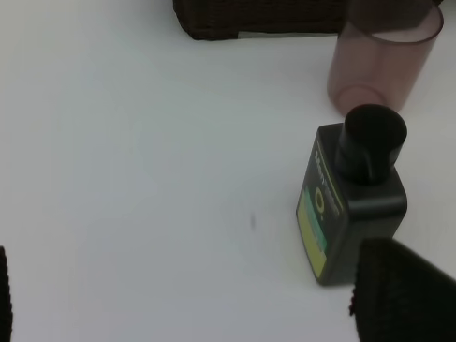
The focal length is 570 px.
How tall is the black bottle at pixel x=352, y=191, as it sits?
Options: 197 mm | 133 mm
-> 133 mm
